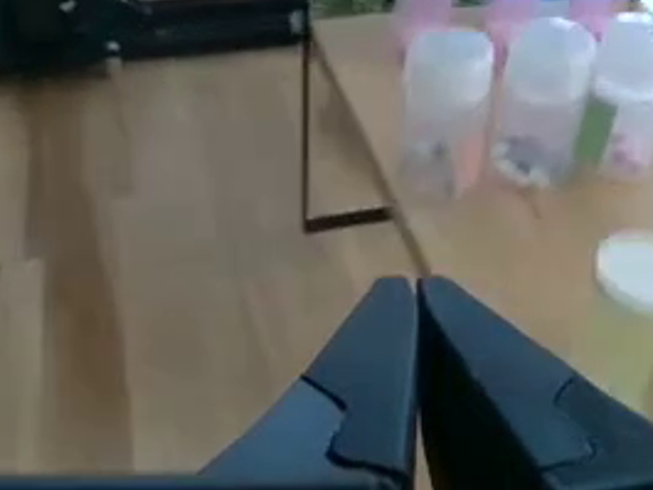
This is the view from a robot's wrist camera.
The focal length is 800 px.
I need the width of the bottle located at (x=449, y=57). Report lengths in cm.

3.1 cm

Which is closer: the bottle located at (x=449, y=57), the white cap located at (x=646, y=277)?

the white cap

How far apart are the bottle located at (x=449, y=57) and the white cap located at (x=646, y=277) in real space, point to point (cm)?

11.2 cm

Need to know how long the bottle located at (x=449, y=57) is before moving on. Report lengths in cm.

6.7 cm

